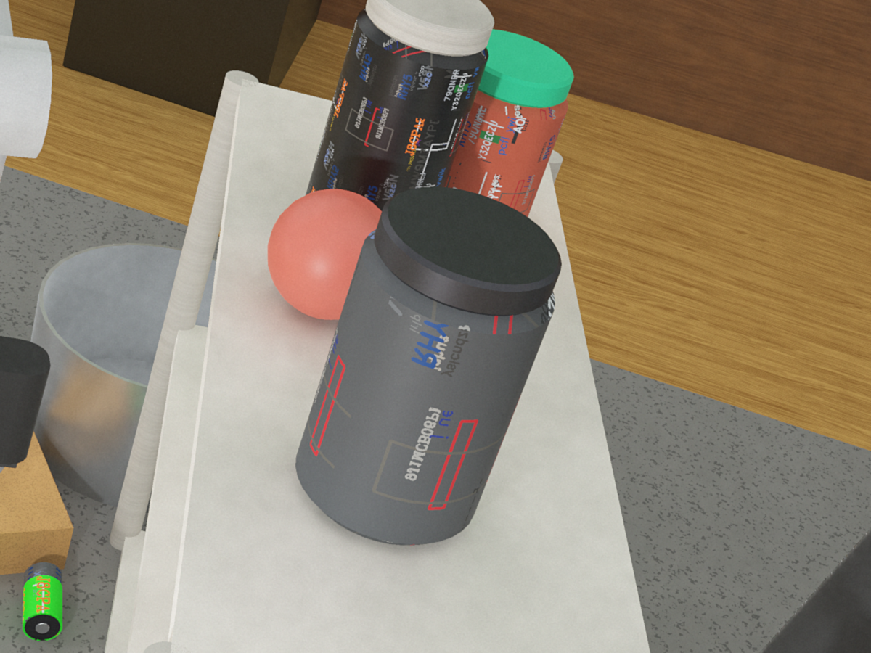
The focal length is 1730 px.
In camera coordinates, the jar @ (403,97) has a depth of 0.867 metres.
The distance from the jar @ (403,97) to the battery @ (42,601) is 0.482 metres.
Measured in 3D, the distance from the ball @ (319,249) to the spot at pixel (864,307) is 2.718 metres.
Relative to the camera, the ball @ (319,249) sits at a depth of 0.826 metres.
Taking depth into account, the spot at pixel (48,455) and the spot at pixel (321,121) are 0.397 metres apart.
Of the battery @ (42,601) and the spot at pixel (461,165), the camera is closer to the spot at pixel (461,165).
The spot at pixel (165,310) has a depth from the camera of 1.427 metres.
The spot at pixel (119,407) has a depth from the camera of 1.245 metres.
